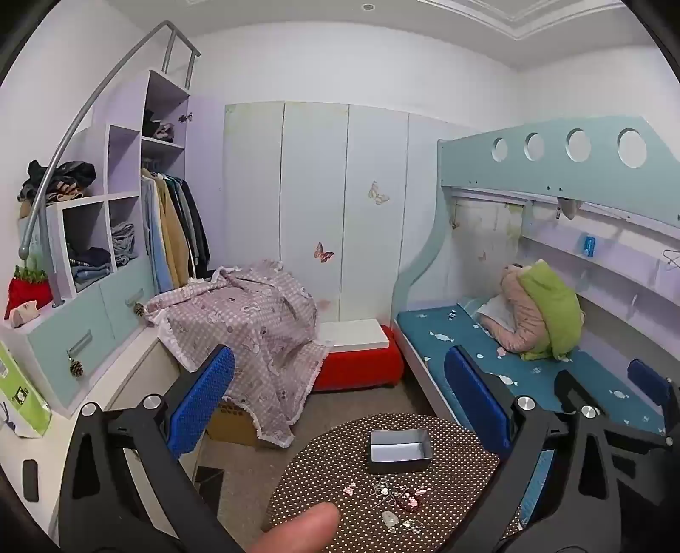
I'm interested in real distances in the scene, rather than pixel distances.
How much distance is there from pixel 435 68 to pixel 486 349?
6.349 ft

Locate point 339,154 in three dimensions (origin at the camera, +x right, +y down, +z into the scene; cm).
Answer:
(-0.4, -73.0, 148.1)

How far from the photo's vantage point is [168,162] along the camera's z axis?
123.6cm

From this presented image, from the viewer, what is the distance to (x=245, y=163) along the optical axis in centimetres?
141.0

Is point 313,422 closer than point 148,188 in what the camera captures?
No

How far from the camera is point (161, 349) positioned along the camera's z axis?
2.857 feet

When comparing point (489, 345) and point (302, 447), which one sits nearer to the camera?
point (302, 447)

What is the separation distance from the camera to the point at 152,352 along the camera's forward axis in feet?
2.635

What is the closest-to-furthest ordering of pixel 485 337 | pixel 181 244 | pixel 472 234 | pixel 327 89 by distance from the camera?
pixel 181 244
pixel 327 89
pixel 485 337
pixel 472 234

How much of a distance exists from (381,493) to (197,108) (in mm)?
1911

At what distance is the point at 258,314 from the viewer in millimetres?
997

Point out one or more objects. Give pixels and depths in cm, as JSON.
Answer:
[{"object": "round brown polka-dot table", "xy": [332, 468], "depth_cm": 49.4}, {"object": "open grey box", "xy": [400, 449], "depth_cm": 54.0}]

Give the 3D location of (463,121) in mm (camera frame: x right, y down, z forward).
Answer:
(882, -1093, 1490)

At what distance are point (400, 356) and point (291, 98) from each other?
1.757 metres

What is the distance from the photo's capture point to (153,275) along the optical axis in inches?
38.17

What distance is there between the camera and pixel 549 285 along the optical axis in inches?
47.38

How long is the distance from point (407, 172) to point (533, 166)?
89.5cm

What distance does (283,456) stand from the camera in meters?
1.126
